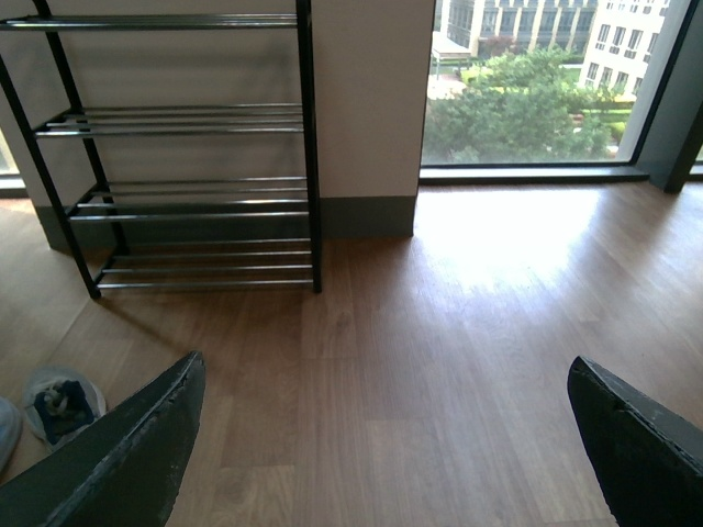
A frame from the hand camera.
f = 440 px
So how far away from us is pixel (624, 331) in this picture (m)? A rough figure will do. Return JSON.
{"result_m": 0.86}

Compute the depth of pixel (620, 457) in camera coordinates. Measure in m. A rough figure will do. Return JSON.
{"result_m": 0.08}

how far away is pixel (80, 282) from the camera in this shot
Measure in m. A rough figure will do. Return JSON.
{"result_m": 1.00}

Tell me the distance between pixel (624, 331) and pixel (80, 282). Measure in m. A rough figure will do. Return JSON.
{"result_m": 1.18}

